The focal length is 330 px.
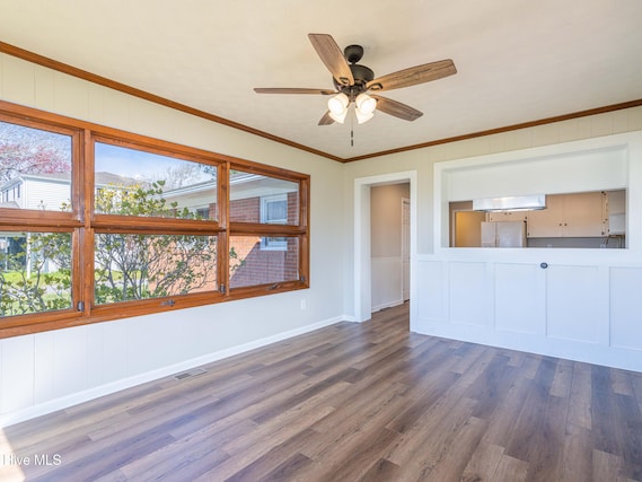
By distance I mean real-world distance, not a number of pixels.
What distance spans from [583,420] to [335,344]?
2.36 meters

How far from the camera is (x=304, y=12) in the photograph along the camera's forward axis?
195cm

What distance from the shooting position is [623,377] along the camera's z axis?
305cm

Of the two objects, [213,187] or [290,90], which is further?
[213,187]

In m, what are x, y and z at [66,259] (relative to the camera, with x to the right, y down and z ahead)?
(-1.97, 0.14, 2.58)

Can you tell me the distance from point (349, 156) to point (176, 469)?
14.0 feet

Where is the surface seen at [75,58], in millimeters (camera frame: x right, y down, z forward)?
(-1776, -1319, 2406)

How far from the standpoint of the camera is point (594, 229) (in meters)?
5.65

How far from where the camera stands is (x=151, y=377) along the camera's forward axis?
9.85ft

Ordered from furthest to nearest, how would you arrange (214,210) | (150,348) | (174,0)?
(214,210) → (150,348) → (174,0)

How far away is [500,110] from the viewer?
333 centimetres

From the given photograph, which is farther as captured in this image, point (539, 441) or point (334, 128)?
point (334, 128)

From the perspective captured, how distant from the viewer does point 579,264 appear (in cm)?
347

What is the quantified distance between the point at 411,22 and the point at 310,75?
899 mm

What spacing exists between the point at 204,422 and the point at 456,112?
3509 millimetres

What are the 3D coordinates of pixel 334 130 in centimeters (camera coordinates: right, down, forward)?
(15, -128, 388)

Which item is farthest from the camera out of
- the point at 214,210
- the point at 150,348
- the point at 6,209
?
the point at 214,210

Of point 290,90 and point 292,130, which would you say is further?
point 292,130

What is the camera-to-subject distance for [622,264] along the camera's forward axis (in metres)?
3.26

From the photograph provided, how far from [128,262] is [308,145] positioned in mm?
2612

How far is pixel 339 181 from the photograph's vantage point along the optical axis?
5.22 meters

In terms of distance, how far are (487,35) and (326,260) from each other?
3.35 meters

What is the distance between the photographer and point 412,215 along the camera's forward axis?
455 cm
